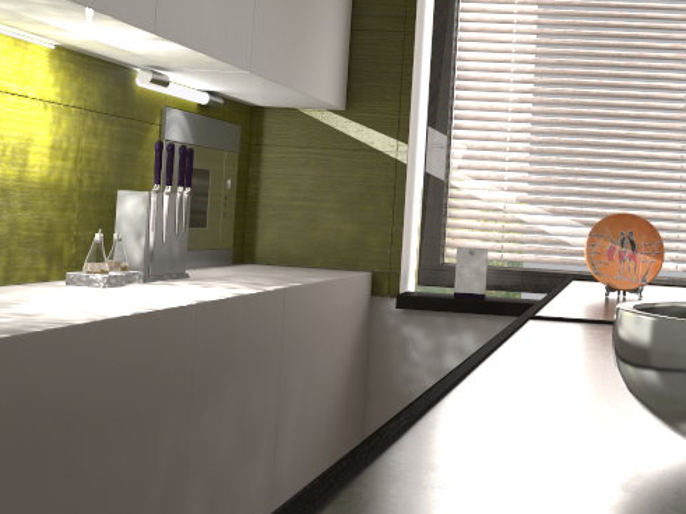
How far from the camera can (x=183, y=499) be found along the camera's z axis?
8.54 feet

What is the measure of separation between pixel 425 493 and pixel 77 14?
1.84 metres

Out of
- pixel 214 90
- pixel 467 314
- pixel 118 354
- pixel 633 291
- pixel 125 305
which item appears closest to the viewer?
pixel 118 354

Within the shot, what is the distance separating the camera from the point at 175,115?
3.61 meters

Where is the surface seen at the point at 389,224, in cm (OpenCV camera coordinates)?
(16, -11, 424)

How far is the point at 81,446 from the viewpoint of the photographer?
83.1 inches

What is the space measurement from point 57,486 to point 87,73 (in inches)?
52.3

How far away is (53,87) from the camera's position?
2921 mm

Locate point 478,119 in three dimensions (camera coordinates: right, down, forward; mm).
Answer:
(478, -487, 4353)

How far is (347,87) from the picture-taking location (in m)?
4.27

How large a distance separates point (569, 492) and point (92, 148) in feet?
8.33

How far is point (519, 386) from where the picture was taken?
1220mm

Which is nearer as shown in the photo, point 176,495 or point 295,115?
point 176,495

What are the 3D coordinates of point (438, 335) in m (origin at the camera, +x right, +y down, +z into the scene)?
(0.32, 0.27, 4.22)

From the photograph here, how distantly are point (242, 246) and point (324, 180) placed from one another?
0.37 metres

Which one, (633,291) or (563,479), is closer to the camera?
(563,479)

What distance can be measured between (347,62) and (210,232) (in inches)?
30.1

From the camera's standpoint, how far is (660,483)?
0.79 metres

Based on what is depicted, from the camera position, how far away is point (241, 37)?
3130mm

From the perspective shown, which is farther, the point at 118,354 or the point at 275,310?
the point at 275,310

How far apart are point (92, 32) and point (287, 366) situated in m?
1.06

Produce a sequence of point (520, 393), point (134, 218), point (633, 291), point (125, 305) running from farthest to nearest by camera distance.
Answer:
point (134, 218) → point (633, 291) → point (125, 305) → point (520, 393)

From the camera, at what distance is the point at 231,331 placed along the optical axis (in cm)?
282
